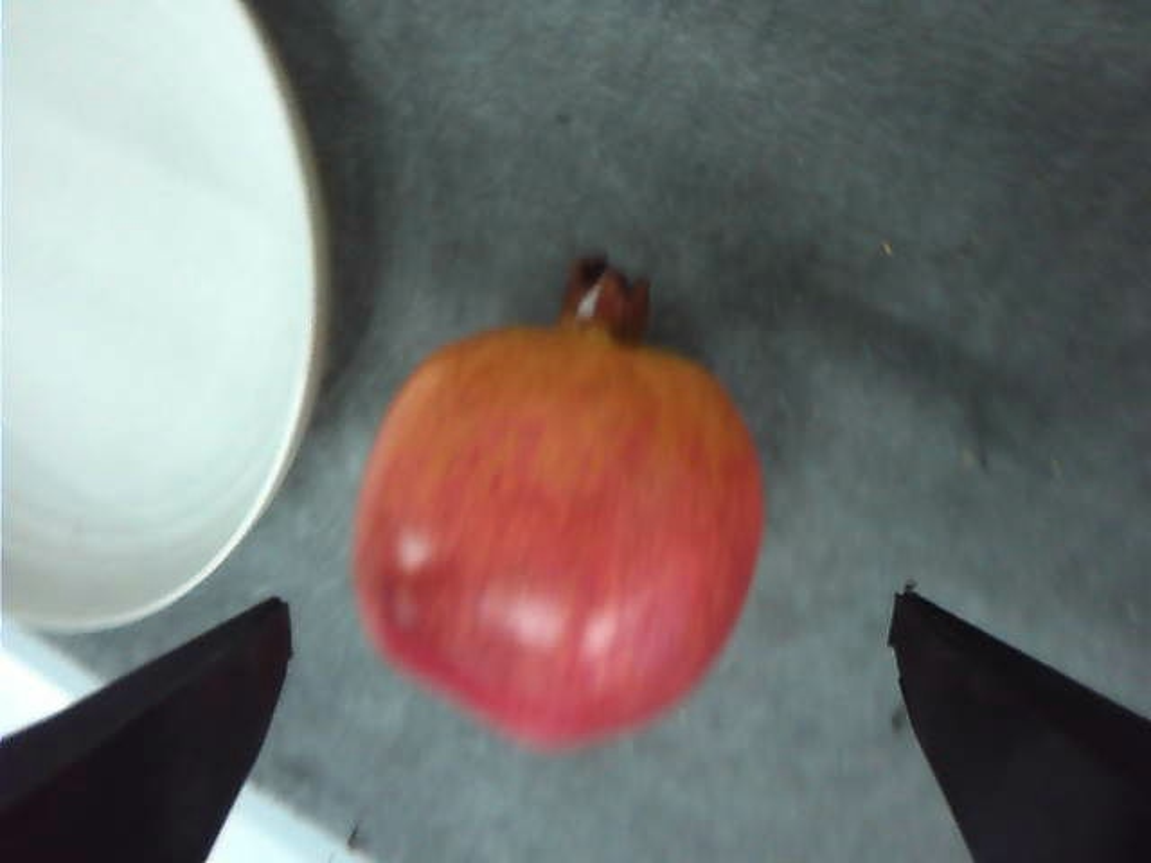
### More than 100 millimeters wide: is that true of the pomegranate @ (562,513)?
no

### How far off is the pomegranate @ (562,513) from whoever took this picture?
around 4.9 inches

